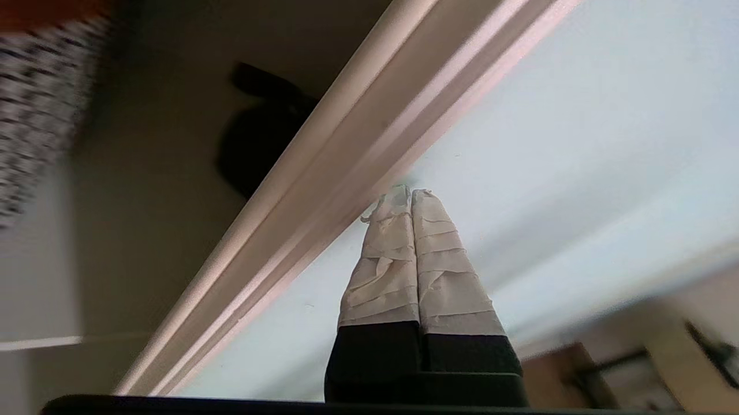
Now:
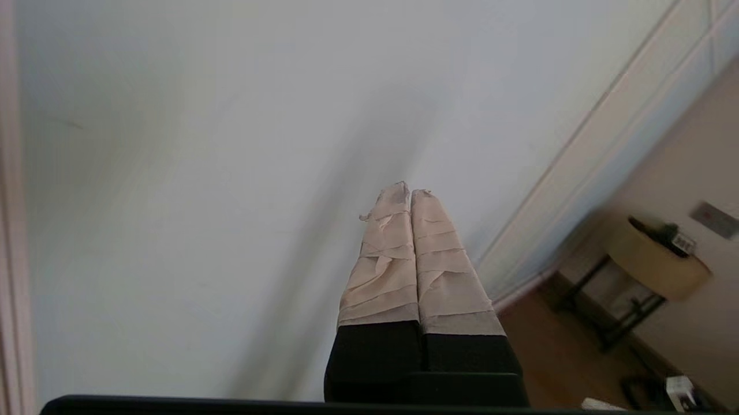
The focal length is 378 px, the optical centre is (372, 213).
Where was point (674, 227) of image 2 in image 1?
[731, 349]
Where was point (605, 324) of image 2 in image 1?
out of view
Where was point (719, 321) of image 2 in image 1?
out of view
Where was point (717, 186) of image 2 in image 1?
out of view
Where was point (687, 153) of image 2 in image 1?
out of view
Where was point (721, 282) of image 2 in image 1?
out of view
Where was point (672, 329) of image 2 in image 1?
out of view
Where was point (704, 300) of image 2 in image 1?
out of view
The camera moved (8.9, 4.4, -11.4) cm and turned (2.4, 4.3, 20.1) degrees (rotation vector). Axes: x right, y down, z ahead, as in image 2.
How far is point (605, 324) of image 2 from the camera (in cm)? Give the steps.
Same point in image 1: out of view, so can't triangulate
Depth ≈ 218.5 cm
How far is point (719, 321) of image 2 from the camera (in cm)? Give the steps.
Same point in image 1: out of view, so can't triangulate
Depth ≈ 190.3 cm
